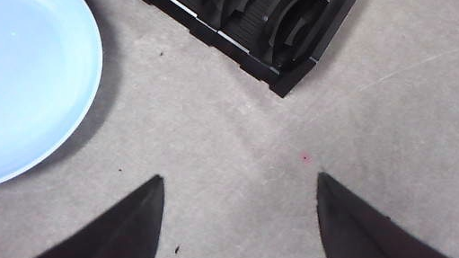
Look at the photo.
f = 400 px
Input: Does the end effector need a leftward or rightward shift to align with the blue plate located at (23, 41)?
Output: left
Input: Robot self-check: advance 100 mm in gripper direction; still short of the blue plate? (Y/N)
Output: Y.
